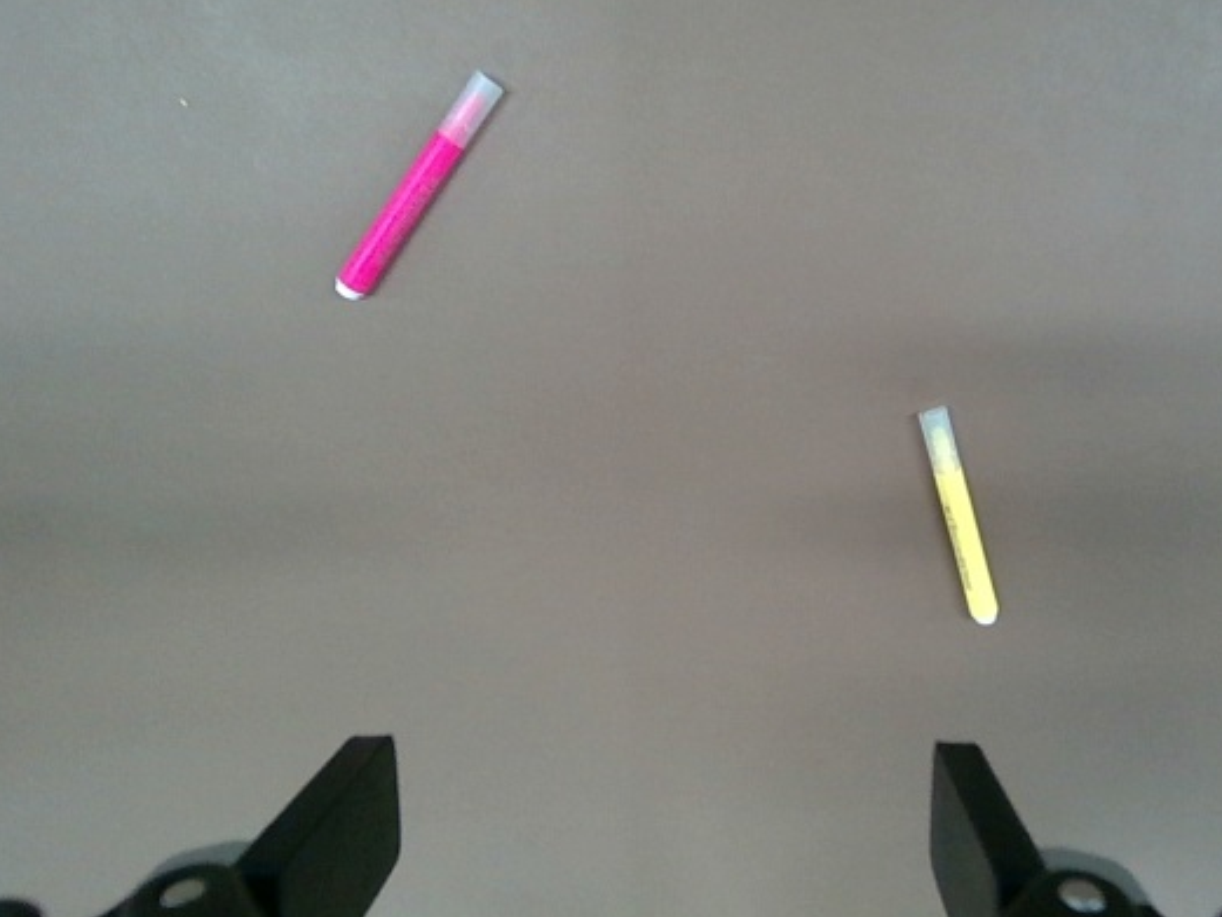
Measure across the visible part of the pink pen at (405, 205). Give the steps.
True size ≈ 13.0 cm
Edge pixels: (346, 296), (490, 79)
Size in the image = √((490 - 346)² + (296 - 79)²) = 260 px
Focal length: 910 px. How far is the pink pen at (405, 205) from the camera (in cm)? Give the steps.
Depth = focal length × true size / size in the image = 910 × 13.0 / 260 = 45.5 cm
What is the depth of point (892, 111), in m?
0.452
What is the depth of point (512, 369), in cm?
48.2
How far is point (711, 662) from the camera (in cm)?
53.0
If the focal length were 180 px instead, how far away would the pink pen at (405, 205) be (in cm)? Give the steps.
Depth = focal length × true size / size in the image = 180 × 13.0 / 260 = 9.0 cm
